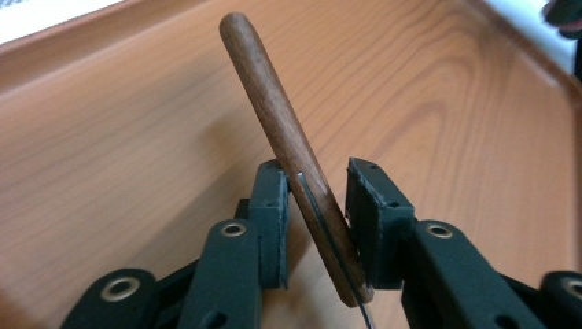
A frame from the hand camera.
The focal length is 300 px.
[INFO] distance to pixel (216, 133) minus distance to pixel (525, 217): -5.4 centimeters.
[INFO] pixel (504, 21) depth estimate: 28.2 centimeters.
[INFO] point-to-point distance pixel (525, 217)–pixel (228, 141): 18.0 centimeters.
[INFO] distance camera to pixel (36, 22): 11.9 centimeters.
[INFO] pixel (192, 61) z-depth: 13.5 centimeters.
